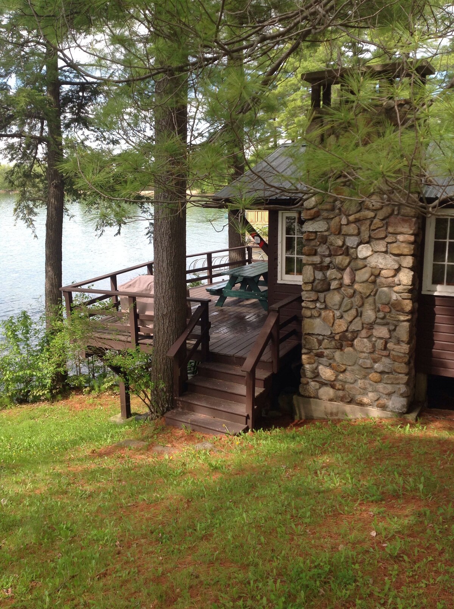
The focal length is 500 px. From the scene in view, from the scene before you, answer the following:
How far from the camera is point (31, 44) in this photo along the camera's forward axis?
10141 millimetres

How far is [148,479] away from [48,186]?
8.79 metres

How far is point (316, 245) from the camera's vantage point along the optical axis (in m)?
6.33

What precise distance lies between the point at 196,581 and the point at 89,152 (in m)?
3.96

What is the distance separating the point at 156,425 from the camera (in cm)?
706

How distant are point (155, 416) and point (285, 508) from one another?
3.50 m

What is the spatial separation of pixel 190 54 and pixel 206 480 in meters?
4.18

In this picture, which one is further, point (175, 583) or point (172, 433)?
point (172, 433)

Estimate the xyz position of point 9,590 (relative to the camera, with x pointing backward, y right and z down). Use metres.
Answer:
(-3.47, -1.51, 1.98)

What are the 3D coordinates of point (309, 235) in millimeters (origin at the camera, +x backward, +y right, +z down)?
(-6336, 1051, -880)

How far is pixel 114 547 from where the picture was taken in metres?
3.95

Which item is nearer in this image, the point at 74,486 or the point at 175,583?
the point at 175,583

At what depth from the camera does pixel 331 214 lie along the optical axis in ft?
20.2

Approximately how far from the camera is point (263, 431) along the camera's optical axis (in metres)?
6.32

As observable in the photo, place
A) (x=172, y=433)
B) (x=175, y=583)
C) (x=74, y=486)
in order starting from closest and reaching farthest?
(x=175, y=583), (x=74, y=486), (x=172, y=433)

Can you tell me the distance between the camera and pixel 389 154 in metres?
3.81

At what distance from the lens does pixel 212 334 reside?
26.3 ft

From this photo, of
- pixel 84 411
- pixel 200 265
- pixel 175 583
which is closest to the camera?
pixel 175 583

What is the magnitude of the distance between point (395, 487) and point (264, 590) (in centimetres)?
175

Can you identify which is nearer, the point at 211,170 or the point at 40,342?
the point at 211,170

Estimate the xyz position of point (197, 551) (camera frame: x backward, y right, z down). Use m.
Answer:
(-3.82, -0.23, 1.89)

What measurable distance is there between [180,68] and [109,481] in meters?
4.31

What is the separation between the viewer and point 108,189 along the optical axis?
18.1 ft
